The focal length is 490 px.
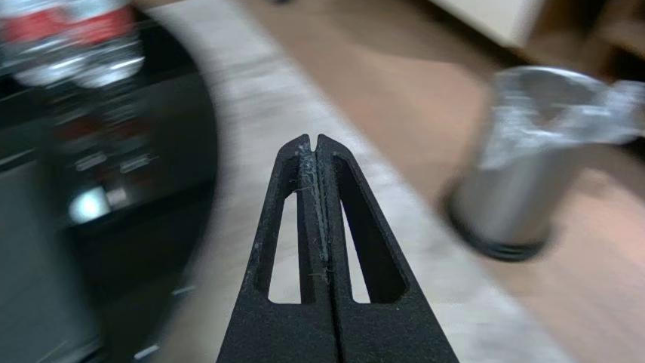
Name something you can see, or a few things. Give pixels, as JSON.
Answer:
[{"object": "trash bin", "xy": [524, 157]}]

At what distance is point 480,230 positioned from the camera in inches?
39.59

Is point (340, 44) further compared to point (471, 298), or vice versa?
point (340, 44)

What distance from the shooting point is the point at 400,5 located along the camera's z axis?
5.798 ft

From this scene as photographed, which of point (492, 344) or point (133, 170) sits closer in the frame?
point (133, 170)

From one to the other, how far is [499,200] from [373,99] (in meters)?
0.540

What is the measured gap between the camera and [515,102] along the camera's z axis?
86.9 centimetres

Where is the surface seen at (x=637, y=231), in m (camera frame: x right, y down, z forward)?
(0.653, 0.104, 1.097)

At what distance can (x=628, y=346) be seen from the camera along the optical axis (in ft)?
2.978

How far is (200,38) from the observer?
1.524 meters

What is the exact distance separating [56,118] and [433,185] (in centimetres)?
83.7

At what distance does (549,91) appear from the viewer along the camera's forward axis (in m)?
0.945

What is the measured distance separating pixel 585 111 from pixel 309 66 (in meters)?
0.867

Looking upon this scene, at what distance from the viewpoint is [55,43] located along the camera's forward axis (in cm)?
55.8

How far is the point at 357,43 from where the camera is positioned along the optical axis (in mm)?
1574

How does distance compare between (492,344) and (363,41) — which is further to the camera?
(363,41)

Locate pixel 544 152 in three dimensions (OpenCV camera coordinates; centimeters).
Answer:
(34.6, -4.5, 81.2)

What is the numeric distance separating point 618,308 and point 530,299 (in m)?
0.159
